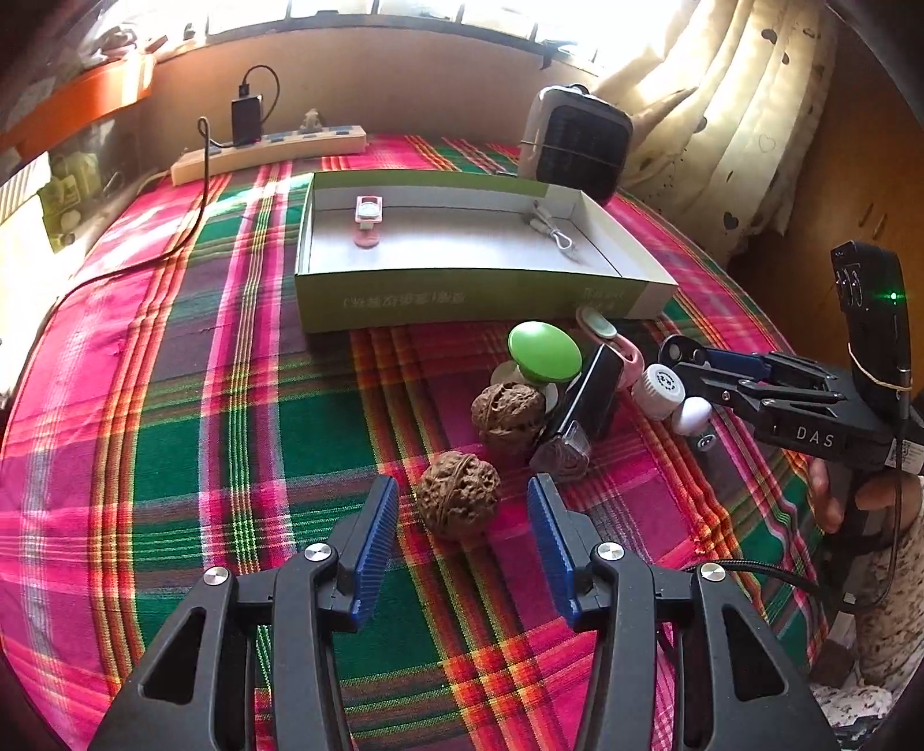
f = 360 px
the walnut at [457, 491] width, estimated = 2.7cm
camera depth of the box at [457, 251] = 23.3cm
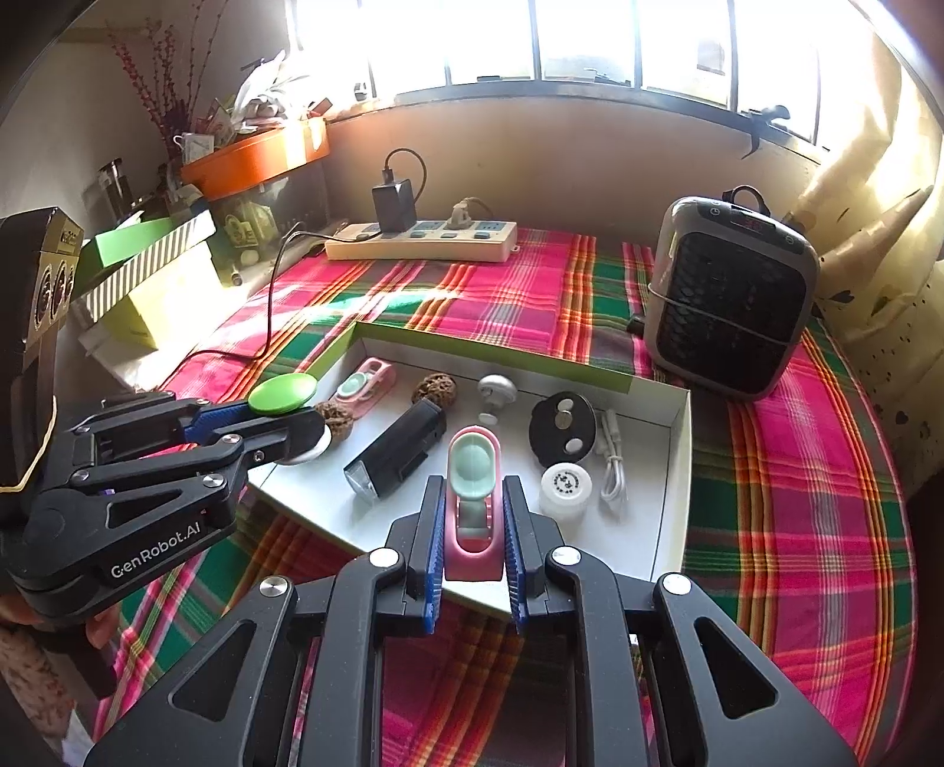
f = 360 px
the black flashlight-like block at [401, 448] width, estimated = 2.8cm
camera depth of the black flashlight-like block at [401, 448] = 19.4cm
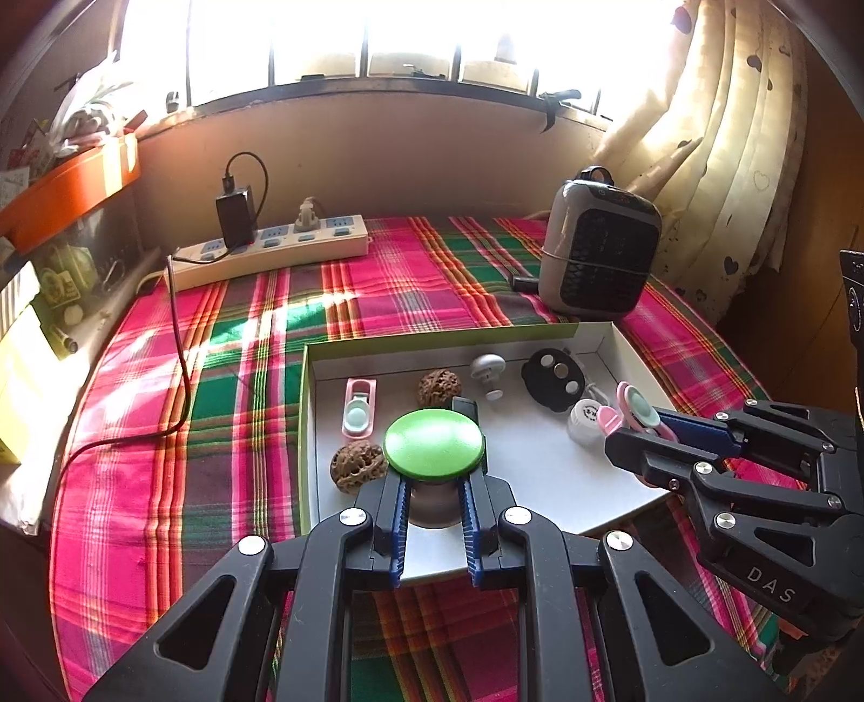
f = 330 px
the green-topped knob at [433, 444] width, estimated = 3.3cm
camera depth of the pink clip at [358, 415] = 18.3cm
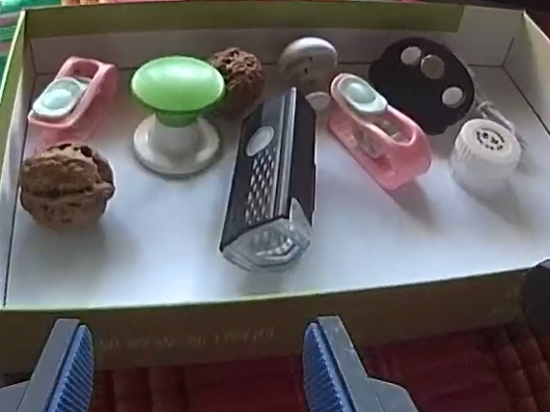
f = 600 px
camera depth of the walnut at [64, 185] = 18.5cm
